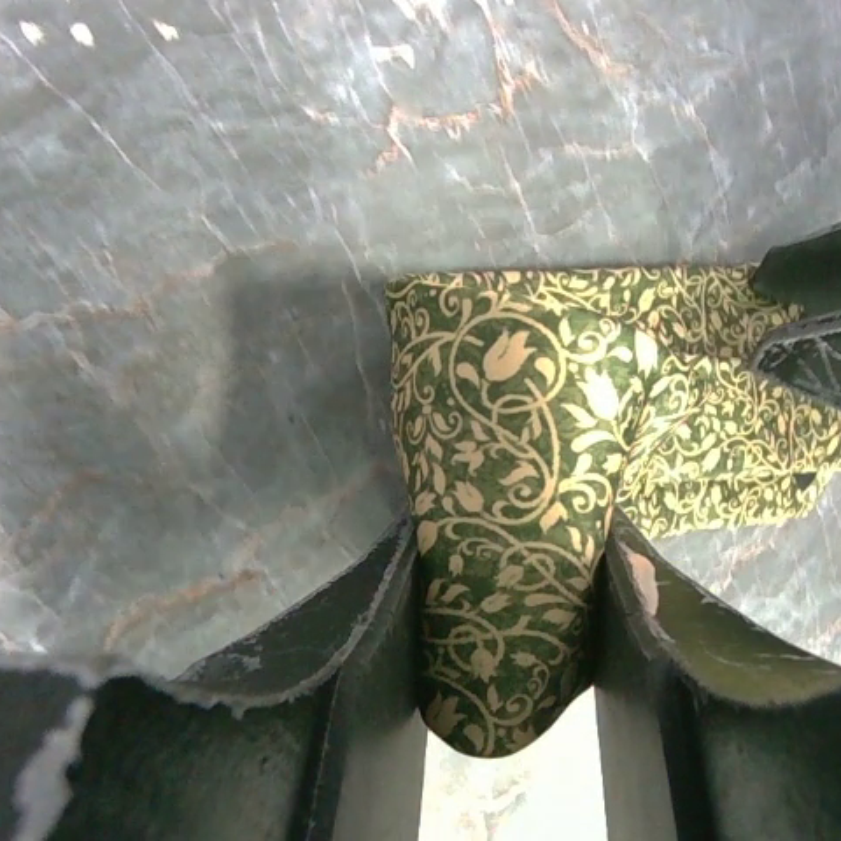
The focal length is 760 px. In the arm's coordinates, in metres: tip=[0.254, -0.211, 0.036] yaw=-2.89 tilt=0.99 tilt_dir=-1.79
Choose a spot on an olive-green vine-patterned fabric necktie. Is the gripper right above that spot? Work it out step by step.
Olive-green vine-patterned fabric necktie: at (584, 403)
Spot straight below the gripper: (442, 500)
Gap right in the picture ≈ -0.016 m, after correcting for the viewing angle (in raw pixels, the point is right of the landing spot)
Gap up in the picture ≈ 0.023 m
Picture right, in the arm's axes = (cos(yaw), sin(yaw)) = (cos(-2.89), sin(-2.89)) = (-0.969, -0.249)
Picture up, in the arm's axes = (-sin(yaw), cos(yaw)) = (0.249, -0.969)
Move = gap right * picture right + gap up * picture up = -0.016 * (-0.969, -0.249) + 0.023 * (0.249, -0.969) = (0.021, -0.018) m
Goal = tip + move = (0.254, -0.211) + (0.021, -0.018) = (0.275, -0.229) m
Length of the move = sqrt(0.021^2 + (-0.018)^2) = 0.028 m
Lined up (within 0.02 m)? 0.028 >= 0.02, so no
